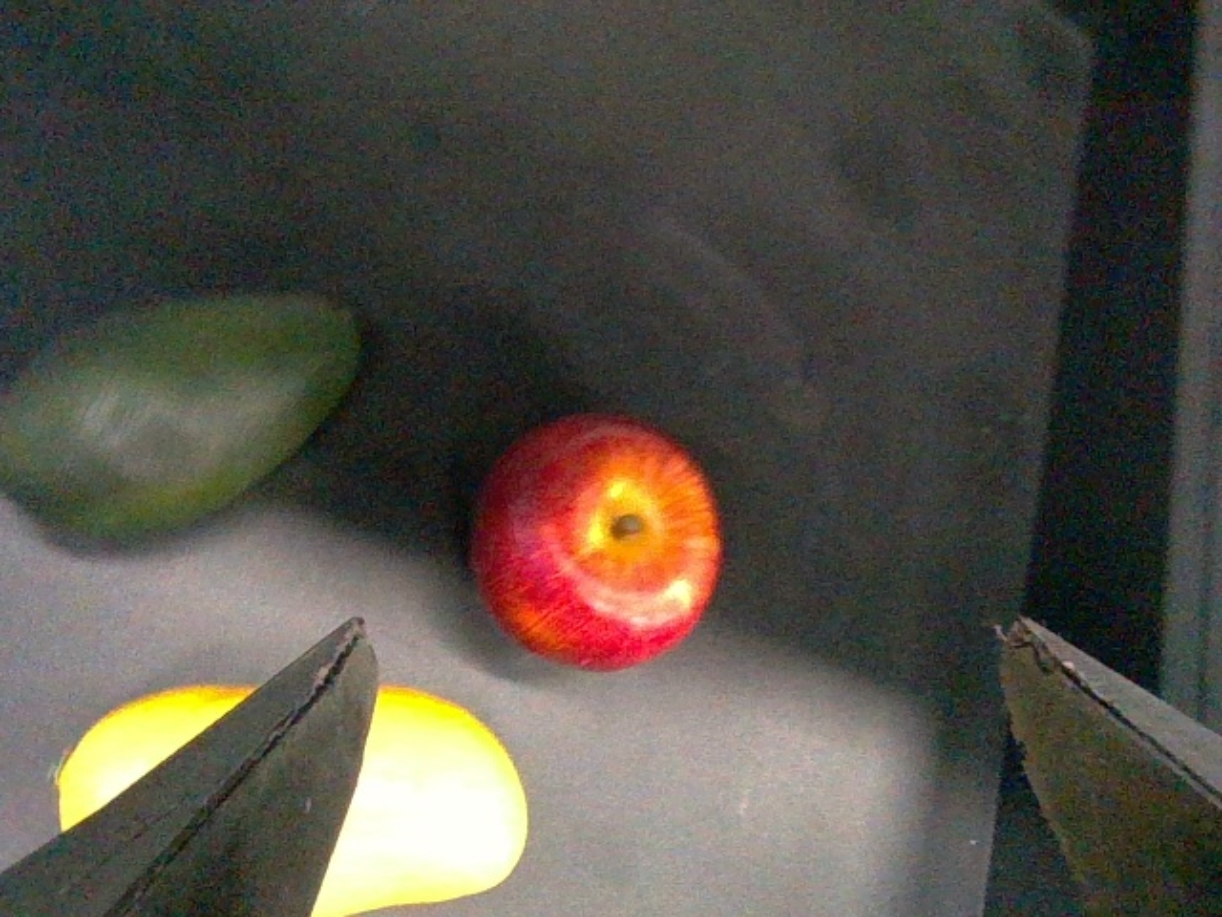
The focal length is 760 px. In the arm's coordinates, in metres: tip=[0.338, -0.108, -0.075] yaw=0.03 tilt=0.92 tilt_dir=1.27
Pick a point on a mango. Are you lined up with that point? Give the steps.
Mango: pixel (422, 805)
Going straight down, the gripper lands at: (426, 687)
Offset right in the picture ≈ -0.006 m
Offset up in the picture ≈ -0.032 m
Picture right, in the arm's axes = (cos(yaw), sin(yaw)) = (cos(0.03), sin(0.03)) = (1.000, 0.030)
Picture up, in the arm's axes = (-sin(yaw), cos(yaw)) = (-0.030, 1.000)
Move = offset right × picture right + offset up × picture up = -0.006 × (1.000, 0.030) + (-0.032) × (-0.030, 1.000) = (-0.005, -0.032) m
Goal = tip + move = (0.338, -0.108) + (-0.005, -0.032) = (0.333, -0.140) m
Distance to move = √((-0.005)² + (-0.032)²) = 0.032 m
Lined up (within 0.02 m)? 0.032 ≥ 0.02, so no
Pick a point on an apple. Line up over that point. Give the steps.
Apple: pixel (596, 545)
Going straight down, the gripper lands at: (426, 687)
Offset right in the picture ≈ 0.033 m
Offset up in the picture ≈ 0.038 m
Picture right, in the arm's axes = (cos(yaw), sin(yaw)) = (cos(0.03), sin(0.03)) = (1.000, 0.030)
Picture up, in the arm's axes = (-sin(yaw), cos(yaw)) = (-0.030, 1.000)
Move = offset right × picture right + offset up × picture up = 0.033 × (1.000, 0.030) + 0.038 × (-0.030, 1.000) = (0.032, 0.039) m
Goal = tip + move = (0.338, -0.108) + (0.032, 0.039) = (0.370, -0.069) m
Distance to move = √(0.032² + 0.039²) = 0.050 m
Lined up already (within 0.02 m)? 0.050 ≥ 0.02, so no
